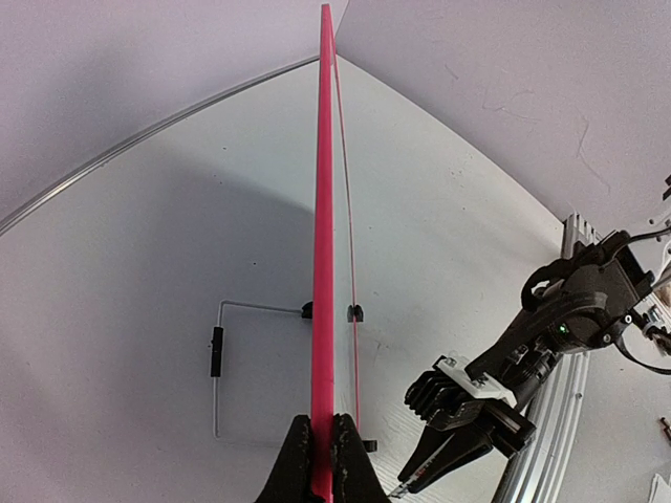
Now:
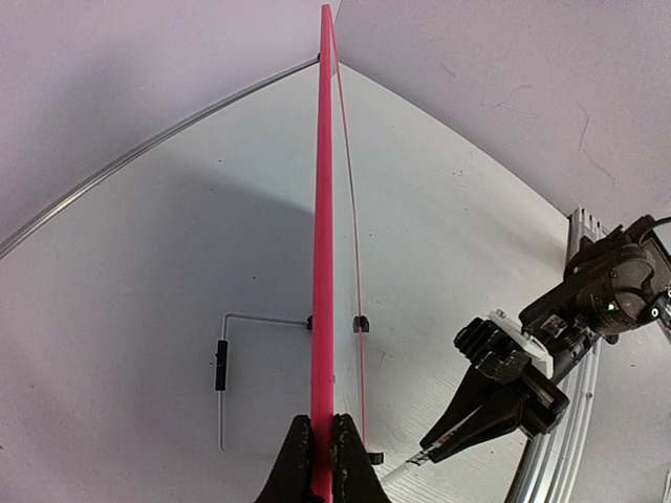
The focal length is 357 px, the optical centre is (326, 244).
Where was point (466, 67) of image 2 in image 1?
[468, 70]
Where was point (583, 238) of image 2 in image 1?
[577, 243]
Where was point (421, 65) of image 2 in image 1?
[425, 65]
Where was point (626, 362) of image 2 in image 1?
[615, 365]
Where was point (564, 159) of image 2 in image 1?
[561, 165]
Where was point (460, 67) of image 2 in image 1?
[463, 69]
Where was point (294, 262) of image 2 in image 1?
[292, 252]
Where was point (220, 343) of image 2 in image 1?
[216, 329]
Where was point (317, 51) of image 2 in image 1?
[317, 49]
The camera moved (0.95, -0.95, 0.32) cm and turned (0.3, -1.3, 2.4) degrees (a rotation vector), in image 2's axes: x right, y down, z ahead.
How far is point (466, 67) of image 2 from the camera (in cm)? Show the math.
Same point in image 1: (468, 70)
Lens distortion: too large to triangulate
Depth by eye ~ 68.5 cm
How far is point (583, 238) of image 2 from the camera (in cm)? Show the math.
Same point in image 1: (577, 243)
Lens distortion: too large to triangulate
Depth by eye ~ 65.3 cm
